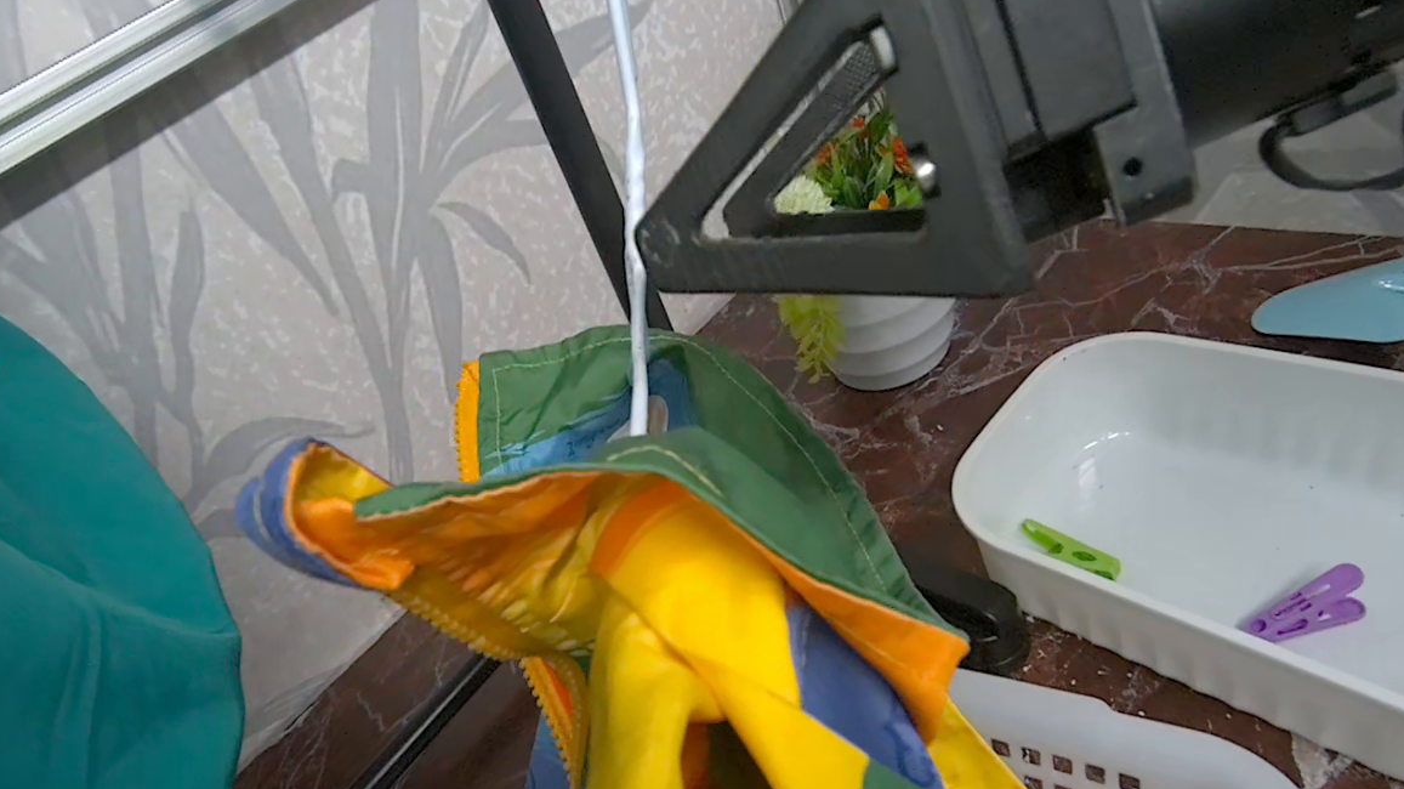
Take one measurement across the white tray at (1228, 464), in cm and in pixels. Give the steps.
Actual size ≈ 16.8 cm
Edge pixels: (1260, 715), (1369, 368)
Size in pixels = √((1369 − 1260)² + (715 − 368)²) = 364 px
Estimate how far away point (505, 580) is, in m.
0.121
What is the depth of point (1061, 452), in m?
0.483
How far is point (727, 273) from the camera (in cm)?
17.8
